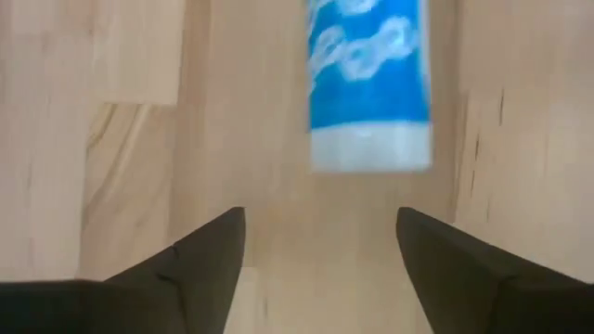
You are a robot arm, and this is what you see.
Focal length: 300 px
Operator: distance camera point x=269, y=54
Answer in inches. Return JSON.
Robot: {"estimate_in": 5.9}
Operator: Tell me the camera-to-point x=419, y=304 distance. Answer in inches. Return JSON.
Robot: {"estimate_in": 5.8}
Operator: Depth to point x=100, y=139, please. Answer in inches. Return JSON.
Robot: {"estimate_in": 6.0}
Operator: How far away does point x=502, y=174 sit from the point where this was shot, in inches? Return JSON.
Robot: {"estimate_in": 5.7}
